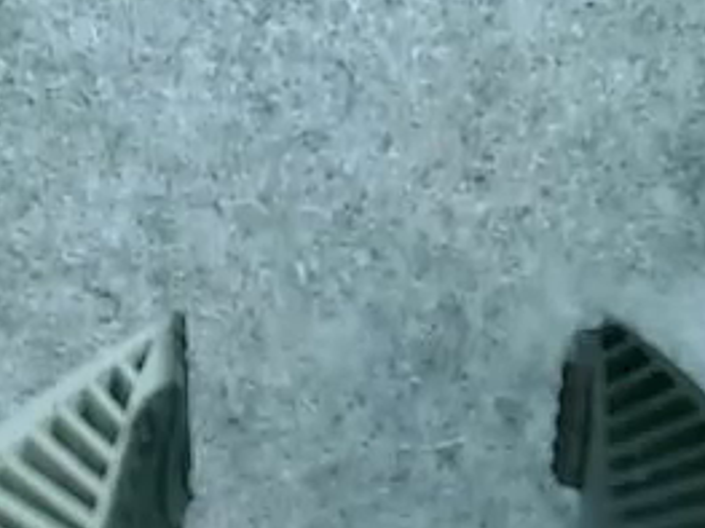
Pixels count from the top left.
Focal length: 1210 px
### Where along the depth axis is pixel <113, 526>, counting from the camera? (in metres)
0.102 metres.

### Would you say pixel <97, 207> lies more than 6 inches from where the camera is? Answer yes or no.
Yes.

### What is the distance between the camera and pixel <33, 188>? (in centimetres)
18.3 centimetres.

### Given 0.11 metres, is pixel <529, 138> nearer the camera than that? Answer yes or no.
No.

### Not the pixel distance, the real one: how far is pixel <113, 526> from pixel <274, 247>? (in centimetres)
9.2 centimetres.

